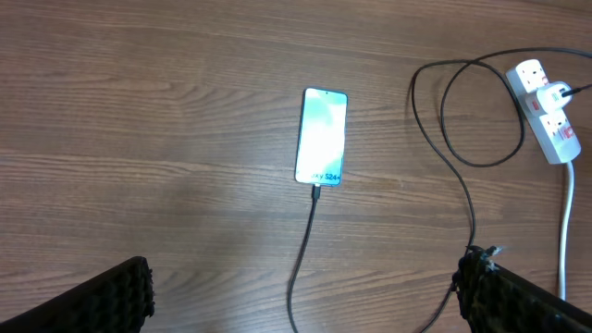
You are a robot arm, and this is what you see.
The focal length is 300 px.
**How far is the spot at pixel [61, 22] from the spot at pixel [220, 67]? In centimetres, please. A rough figure will do.**
Somewhere around 24 cm.

**How far is the spot at pixel [339, 128] to the spot at pixel [129, 69]? In centimetres, please. A rough figure will do.**
Somewhere around 34 cm.

**What distance is the spot at pixel [220, 67] from the camera at? In centimetres, please. A rough figure will do.**
48 cm from the camera.

